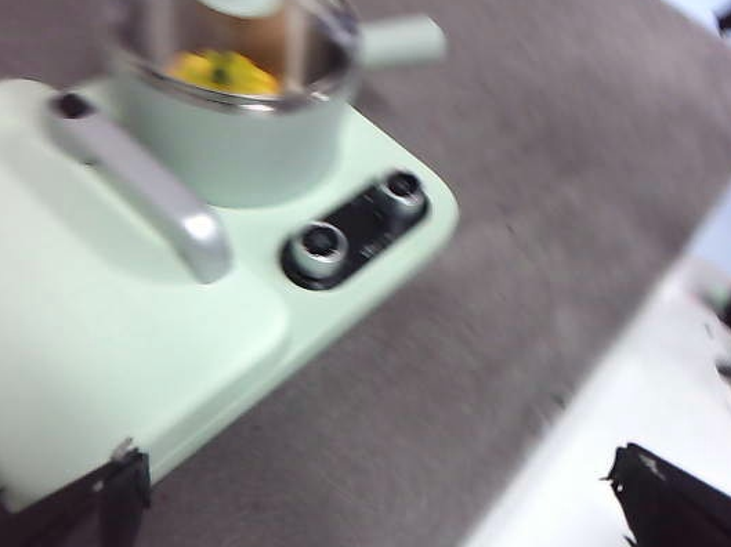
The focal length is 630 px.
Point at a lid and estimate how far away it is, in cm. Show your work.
Position in the image: (239, 44)
Endpoints: (111, 45), (357, 45)
Apparent span = 357 - 111 = 246 px
Actual span ≈ 14.7 cm
Depth = focal length * actual span / apparent span = 630 * 14.7 / 246 = 37.6 cm
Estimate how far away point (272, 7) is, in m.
0.375
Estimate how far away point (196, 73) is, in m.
0.402
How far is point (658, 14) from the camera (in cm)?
81.9
